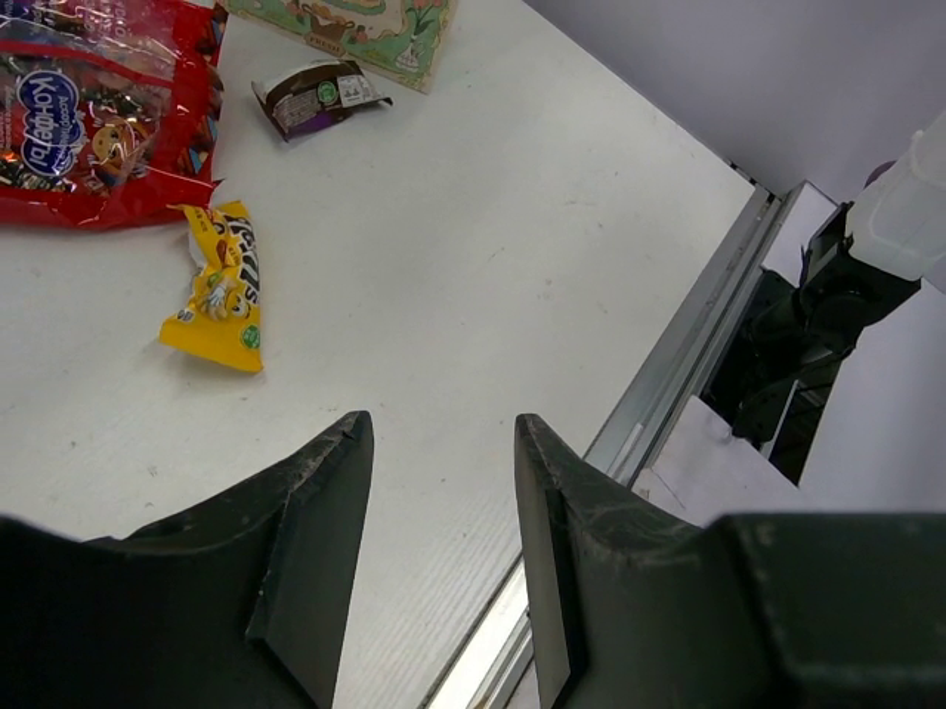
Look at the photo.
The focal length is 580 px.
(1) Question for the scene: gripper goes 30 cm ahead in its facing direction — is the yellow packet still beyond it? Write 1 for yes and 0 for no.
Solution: 0
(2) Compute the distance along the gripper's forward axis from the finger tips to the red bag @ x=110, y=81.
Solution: 30.4 cm.
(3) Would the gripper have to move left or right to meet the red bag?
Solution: Left.
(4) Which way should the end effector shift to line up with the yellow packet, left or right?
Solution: Left.
